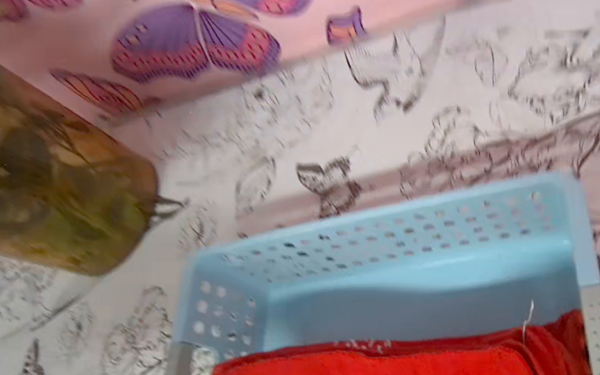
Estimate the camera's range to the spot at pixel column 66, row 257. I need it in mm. roughly 575mm
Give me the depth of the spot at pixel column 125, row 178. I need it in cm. roughly 58.7cm
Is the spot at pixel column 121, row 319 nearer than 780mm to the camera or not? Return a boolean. true
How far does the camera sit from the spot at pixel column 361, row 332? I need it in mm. roughly 364mm
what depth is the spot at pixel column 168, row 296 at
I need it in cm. roughly 52.0cm
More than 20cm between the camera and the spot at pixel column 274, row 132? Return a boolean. true
